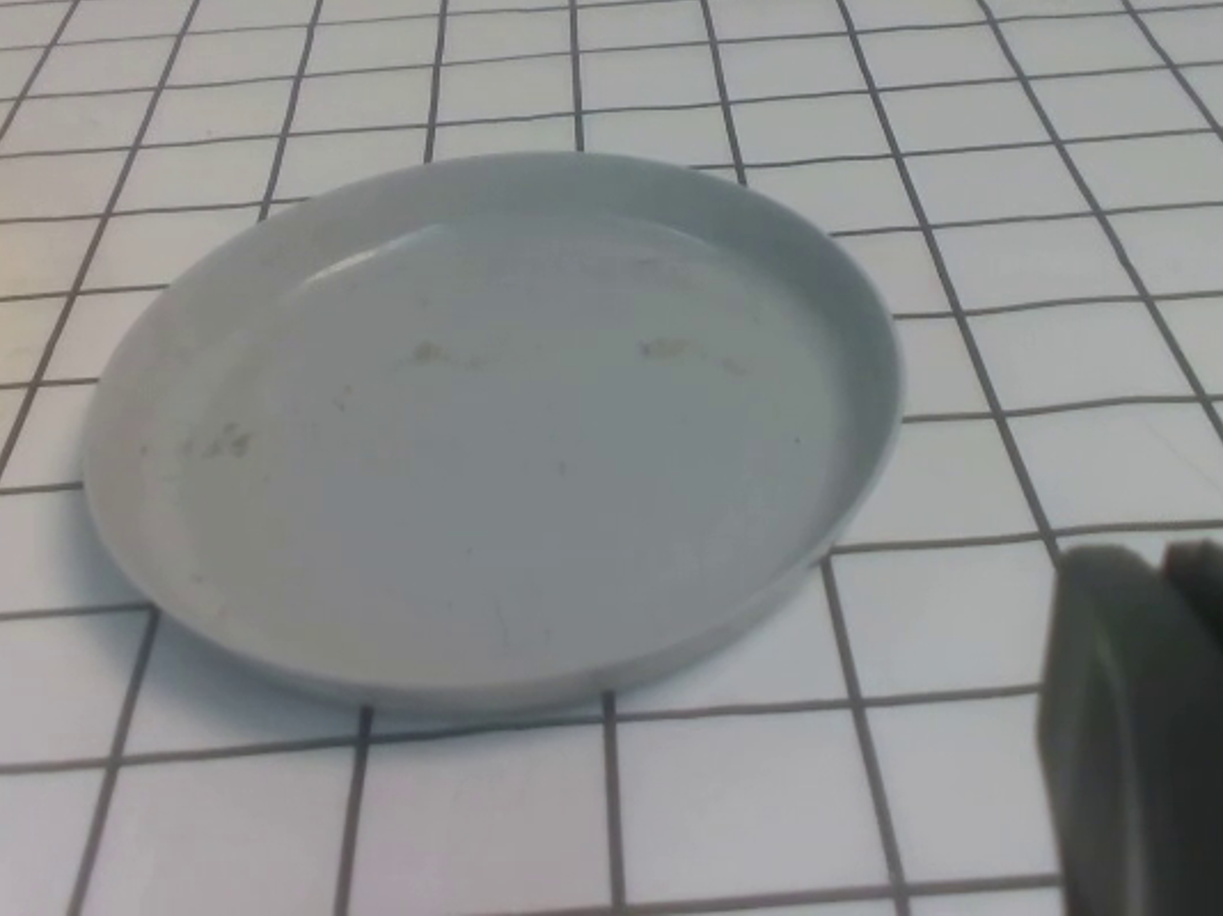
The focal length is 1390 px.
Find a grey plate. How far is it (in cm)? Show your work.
Position in the image: (495, 422)
Edges: (83, 433), (894, 433)
Span in the image = 894 - 83 = 811 px
True span ≈ 18.5 cm
Depth = focal length * true span / span in the image = 1390 * 18.5 / 811 = 31.7 cm
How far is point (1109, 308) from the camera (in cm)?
36.0
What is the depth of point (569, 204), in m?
0.40
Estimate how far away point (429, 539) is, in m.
0.31
